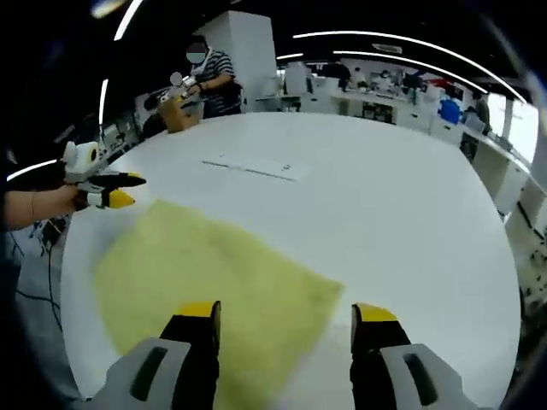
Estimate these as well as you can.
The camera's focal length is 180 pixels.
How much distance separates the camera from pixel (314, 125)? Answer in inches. 22.5
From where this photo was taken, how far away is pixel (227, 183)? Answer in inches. 12.8
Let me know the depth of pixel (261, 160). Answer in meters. 0.382
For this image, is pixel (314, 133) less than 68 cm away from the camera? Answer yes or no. yes
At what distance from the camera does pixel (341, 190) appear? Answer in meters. 0.269
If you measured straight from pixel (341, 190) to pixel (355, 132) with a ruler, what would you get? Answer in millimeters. 344
